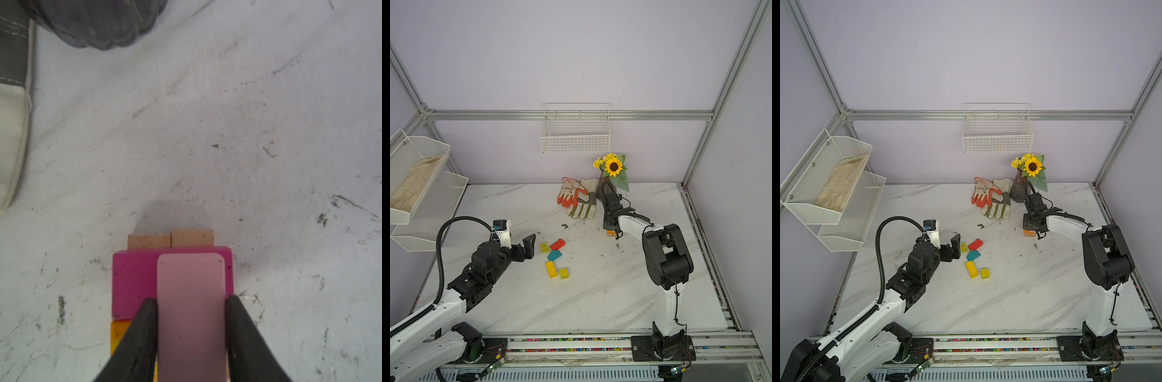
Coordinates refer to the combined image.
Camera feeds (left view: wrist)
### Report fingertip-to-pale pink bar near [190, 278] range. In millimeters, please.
12 millimetres

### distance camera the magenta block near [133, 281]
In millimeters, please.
105 millimetres

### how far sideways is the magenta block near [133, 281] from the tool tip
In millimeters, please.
26 millimetres left

